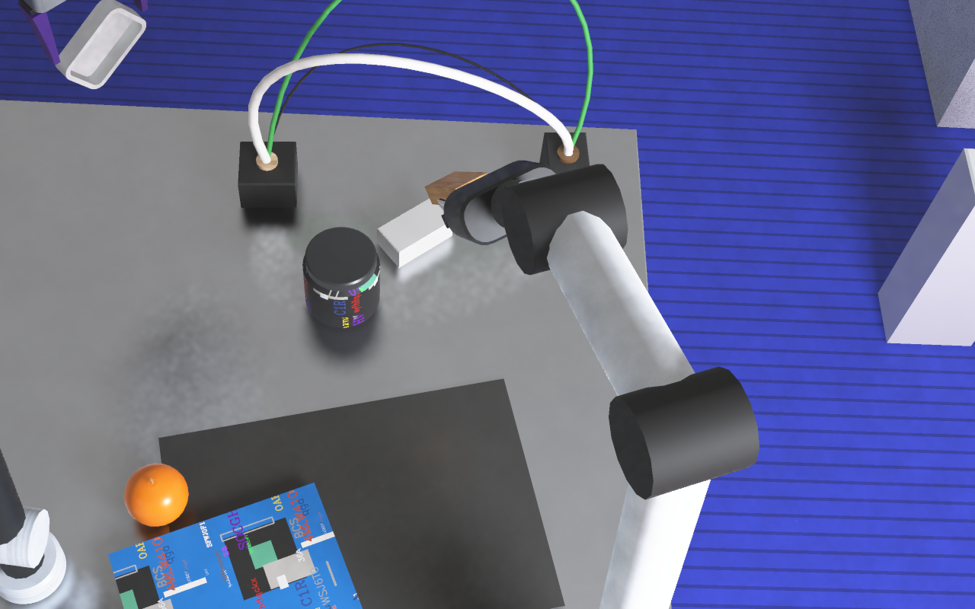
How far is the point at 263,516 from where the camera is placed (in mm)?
1444

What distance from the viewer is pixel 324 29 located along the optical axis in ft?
9.837

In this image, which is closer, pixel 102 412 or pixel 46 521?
pixel 46 521

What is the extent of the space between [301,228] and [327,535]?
41.8 cm

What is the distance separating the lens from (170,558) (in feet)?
4.632

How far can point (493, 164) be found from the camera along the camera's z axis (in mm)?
1745

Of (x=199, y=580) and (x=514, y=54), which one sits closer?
(x=199, y=580)

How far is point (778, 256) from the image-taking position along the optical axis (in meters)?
2.756

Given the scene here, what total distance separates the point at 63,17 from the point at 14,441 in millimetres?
1718

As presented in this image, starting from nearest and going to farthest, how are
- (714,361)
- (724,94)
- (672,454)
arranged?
(672,454) < (714,361) < (724,94)

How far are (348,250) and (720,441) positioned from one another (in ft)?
2.466

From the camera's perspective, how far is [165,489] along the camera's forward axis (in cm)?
140.9

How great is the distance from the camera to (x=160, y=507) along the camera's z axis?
1.406 metres

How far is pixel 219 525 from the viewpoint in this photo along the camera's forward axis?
1.435m

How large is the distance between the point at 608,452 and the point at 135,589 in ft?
1.769

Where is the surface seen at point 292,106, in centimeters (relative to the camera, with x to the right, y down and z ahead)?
(-41.9, -42.5, 287.6)

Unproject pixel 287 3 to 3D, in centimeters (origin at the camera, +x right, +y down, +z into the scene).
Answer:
(-45.2, -68.1, 303.2)
